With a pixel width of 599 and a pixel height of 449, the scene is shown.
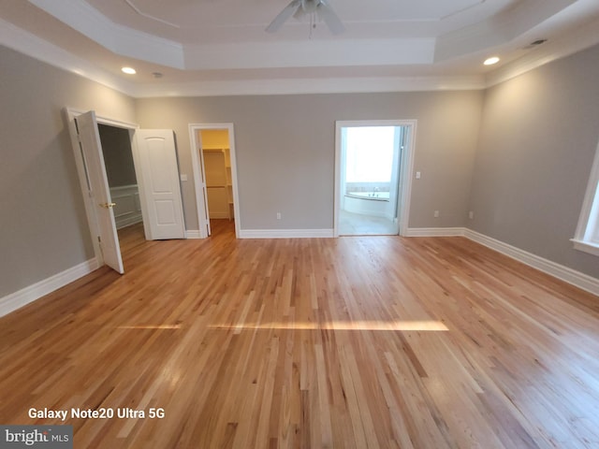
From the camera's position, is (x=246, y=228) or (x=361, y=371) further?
(x=246, y=228)

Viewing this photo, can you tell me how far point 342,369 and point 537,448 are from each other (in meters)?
1.00

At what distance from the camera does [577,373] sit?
156cm

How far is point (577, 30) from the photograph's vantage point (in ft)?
8.41

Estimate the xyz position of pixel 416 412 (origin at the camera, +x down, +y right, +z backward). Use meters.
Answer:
(1.07, 0.66, -1.32)

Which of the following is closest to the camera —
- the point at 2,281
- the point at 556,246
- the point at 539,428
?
the point at 539,428

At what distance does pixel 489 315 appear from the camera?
2.17 metres

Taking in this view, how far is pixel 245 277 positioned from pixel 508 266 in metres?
3.61

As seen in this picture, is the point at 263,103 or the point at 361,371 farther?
the point at 263,103

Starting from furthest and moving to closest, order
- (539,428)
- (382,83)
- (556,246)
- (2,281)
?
(382,83), (556,246), (2,281), (539,428)

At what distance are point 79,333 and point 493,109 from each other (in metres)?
6.14

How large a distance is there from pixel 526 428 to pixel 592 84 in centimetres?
351

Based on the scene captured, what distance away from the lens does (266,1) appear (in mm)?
2543

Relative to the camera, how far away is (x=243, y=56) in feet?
11.5

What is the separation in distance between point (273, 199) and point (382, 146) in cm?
584

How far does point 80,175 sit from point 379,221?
585 centimetres

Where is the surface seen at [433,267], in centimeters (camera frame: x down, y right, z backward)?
(60, 184, -320)

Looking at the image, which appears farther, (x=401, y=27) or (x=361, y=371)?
(x=401, y=27)

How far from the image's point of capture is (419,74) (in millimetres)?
3887

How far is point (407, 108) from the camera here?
13.7ft

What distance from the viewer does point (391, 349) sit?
5.86ft

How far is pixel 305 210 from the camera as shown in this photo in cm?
464

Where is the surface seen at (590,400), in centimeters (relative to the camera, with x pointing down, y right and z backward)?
(104, 172, -138)
